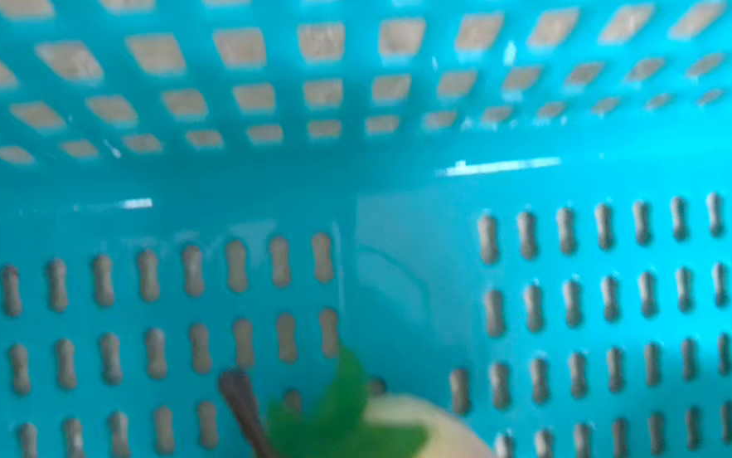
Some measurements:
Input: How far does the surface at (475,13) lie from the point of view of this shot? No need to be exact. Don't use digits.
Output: three inches
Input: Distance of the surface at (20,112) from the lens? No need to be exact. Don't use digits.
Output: three inches
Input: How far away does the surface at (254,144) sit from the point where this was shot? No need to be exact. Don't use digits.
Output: four inches
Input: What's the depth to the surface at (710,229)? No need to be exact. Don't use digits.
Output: five inches
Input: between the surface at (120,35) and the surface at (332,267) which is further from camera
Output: the surface at (332,267)
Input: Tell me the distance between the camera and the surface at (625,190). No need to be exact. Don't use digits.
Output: five inches
